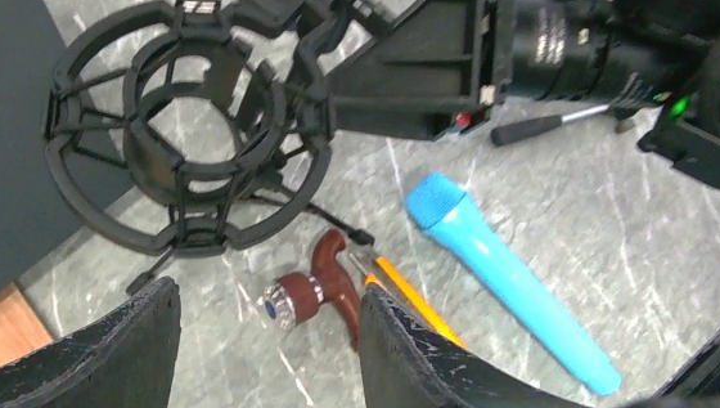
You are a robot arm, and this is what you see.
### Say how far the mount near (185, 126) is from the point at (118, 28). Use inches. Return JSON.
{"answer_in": 10.7}

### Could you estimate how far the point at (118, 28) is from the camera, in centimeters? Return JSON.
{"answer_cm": 18.5}

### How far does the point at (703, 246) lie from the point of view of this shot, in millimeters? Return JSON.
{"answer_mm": 606}

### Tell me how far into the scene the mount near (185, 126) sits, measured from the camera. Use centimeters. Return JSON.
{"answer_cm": 44.9}

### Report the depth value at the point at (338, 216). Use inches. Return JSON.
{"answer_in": 18.5}

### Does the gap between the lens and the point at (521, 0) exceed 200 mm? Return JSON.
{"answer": true}

